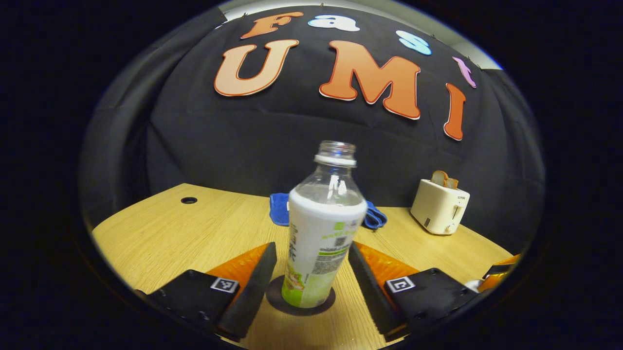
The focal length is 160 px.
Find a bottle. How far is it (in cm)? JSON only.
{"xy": [327, 204], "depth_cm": 8.7}
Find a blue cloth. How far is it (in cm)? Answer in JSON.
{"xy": [375, 219], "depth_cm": 35.6}
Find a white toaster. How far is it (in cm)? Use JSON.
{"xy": [440, 203], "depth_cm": 32.8}
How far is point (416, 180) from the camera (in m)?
0.498
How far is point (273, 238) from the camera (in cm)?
27.7
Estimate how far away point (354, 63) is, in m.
0.359
